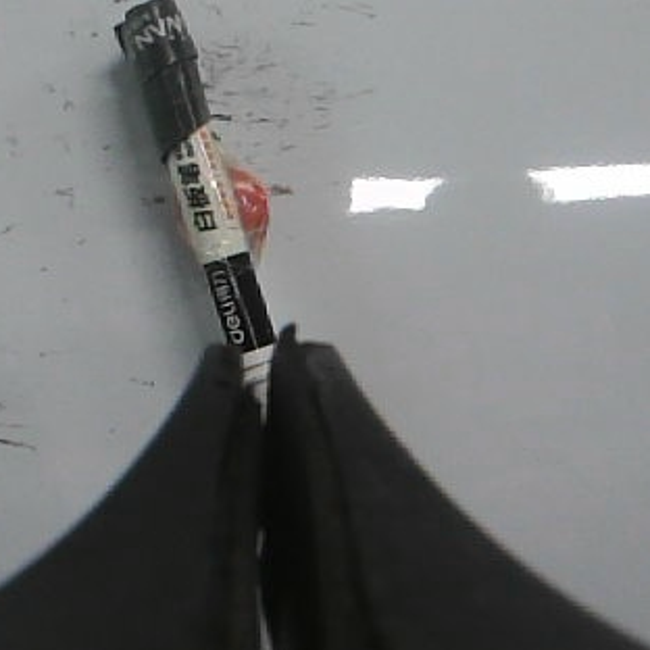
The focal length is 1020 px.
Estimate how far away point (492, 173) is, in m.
0.327
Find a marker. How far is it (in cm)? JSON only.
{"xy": [155, 38], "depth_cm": 30.2}
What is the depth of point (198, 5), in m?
0.333
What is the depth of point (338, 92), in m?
0.330
